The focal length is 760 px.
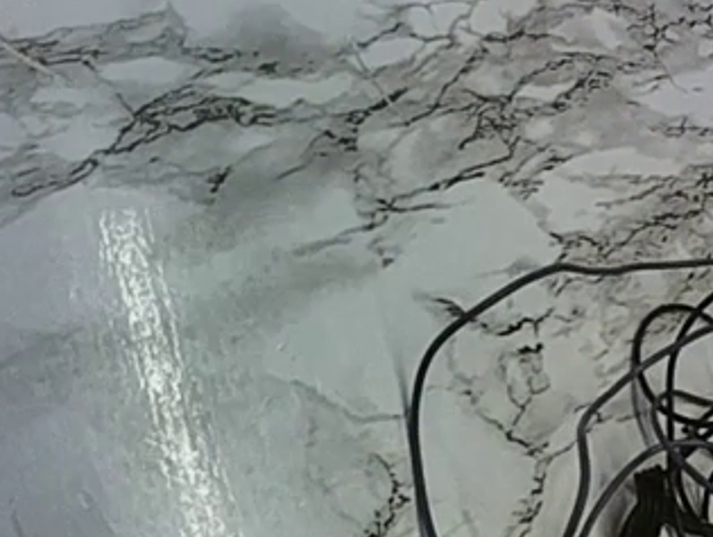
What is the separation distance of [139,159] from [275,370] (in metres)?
0.059

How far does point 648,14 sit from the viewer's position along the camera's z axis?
24.7 cm

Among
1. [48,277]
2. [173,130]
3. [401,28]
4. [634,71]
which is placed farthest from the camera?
[634,71]

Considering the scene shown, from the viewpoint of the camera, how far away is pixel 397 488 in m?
0.160

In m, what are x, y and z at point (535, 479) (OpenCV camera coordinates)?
(0.041, 0.049, 0.169)

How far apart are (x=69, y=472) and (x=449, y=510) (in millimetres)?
81

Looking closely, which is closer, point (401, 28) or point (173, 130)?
point (173, 130)

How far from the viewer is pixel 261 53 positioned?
19.4 centimetres

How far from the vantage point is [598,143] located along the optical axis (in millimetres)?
215

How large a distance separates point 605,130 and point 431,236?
7.2cm

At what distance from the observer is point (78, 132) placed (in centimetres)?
17.1

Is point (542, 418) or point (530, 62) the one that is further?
point (530, 62)

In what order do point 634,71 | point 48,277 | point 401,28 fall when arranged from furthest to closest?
1. point 634,71
2. point 401,28
3. point 48,277

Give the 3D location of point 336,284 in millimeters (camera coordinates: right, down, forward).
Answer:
(-5, 4, 175)

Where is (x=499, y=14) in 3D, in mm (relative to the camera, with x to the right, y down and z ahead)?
(44, -78, 224)

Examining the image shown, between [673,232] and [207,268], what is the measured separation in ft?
0.436

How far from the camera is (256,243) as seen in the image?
0.173 m

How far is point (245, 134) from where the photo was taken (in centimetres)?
18.4

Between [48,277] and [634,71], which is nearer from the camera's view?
[48,277]

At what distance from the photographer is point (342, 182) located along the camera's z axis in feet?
0.609

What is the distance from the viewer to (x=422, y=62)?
208 mm

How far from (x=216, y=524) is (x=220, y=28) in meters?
0.124

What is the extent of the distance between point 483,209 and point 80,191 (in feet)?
0.327
